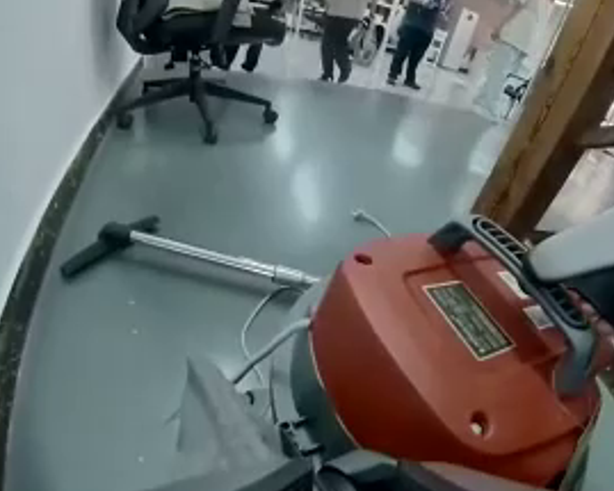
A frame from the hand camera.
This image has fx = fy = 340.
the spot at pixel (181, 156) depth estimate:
123 cm.
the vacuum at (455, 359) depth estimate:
16 cm.
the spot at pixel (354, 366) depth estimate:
18 cm.
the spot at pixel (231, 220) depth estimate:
98 cm.
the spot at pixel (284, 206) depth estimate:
109 cm.
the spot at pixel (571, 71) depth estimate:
68 cm.
